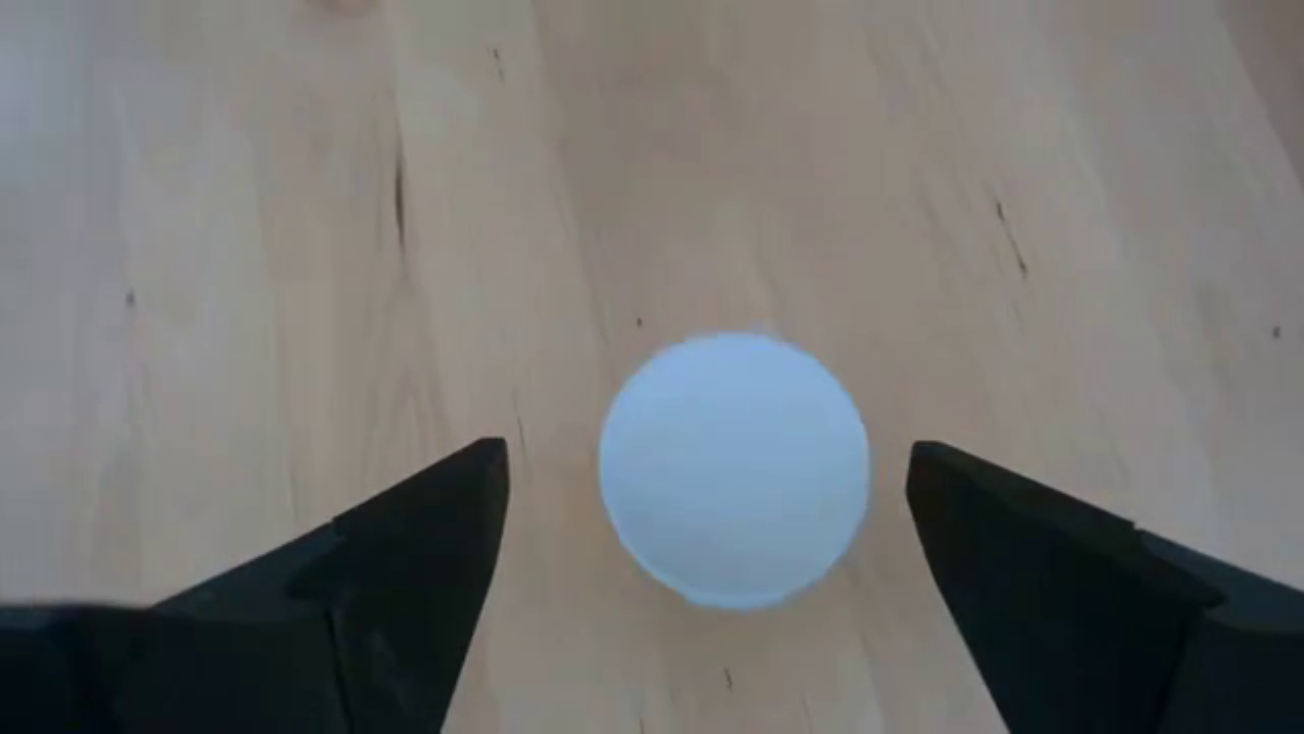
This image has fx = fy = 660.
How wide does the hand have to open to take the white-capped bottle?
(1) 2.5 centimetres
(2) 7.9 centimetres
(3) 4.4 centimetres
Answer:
(3)
